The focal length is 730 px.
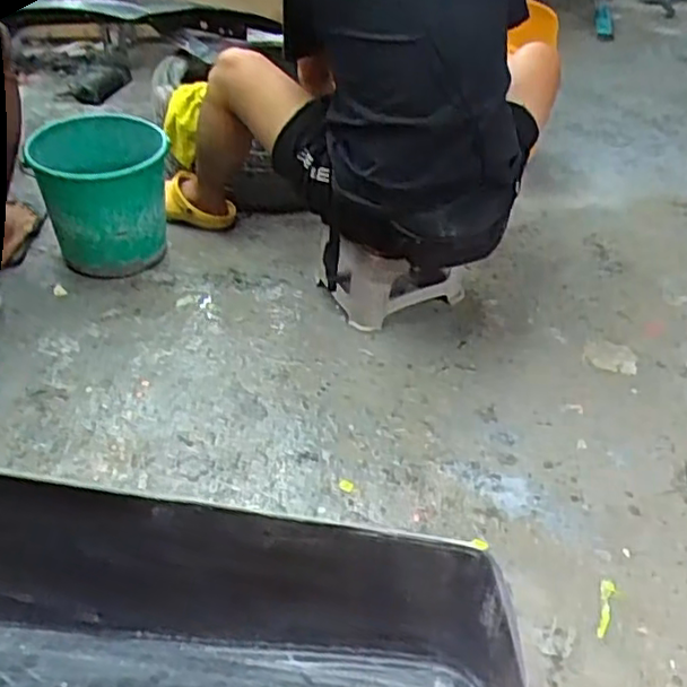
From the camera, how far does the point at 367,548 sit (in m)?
0.254

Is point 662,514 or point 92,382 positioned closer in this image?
point 662,514

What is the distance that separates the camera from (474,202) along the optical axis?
1268 mm

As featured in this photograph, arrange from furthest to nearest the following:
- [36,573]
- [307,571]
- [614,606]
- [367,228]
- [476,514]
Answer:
[367,228]
[476,514]
[614,606]
[307,571]
[36,573]

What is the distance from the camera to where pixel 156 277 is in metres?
1.613

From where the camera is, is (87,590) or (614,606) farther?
(614,606)

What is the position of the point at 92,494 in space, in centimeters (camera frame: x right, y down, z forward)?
(-6.7, 4.0, 19.5)

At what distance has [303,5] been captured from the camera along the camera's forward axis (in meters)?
1.224

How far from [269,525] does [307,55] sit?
124.7 cm

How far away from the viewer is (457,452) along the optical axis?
1.286 m

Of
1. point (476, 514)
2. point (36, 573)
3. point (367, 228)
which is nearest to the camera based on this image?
point (36, 573)

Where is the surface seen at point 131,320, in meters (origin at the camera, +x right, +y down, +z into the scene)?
(-0.436, -0.048, 1.495)

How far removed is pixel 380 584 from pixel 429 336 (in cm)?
125.4

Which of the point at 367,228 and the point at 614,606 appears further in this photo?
the point at 367,228

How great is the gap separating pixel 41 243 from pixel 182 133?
1.337ft

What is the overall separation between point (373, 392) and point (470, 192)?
41.0 centimetres

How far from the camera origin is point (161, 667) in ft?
0.652

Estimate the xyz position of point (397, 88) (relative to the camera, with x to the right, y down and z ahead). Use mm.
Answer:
(88, -420, 1198)

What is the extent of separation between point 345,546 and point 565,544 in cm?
101.5

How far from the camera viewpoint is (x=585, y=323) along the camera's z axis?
155.3 cm

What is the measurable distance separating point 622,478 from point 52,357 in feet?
3.520

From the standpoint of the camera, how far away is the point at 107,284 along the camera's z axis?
61.80 inches

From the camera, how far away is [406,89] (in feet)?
3.892
